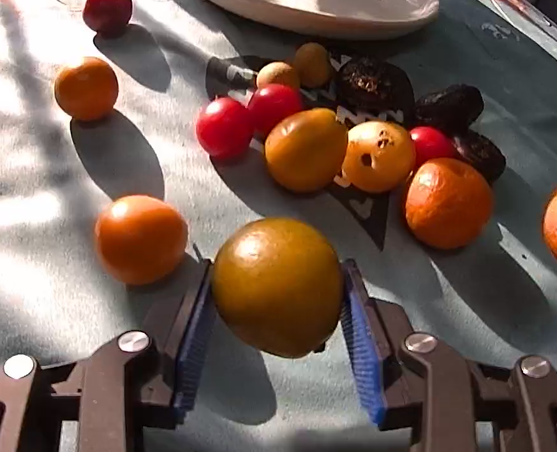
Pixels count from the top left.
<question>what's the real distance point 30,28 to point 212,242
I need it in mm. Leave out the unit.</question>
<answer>243</answer>
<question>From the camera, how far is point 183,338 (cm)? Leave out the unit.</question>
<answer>8.7</answer>
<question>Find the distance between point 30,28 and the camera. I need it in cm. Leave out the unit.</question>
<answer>23.9</answer>
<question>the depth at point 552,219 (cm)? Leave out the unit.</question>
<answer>12.8</answer>
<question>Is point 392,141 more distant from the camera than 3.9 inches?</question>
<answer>Yes.</answer>
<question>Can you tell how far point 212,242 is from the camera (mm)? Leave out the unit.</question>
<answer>174</answer>
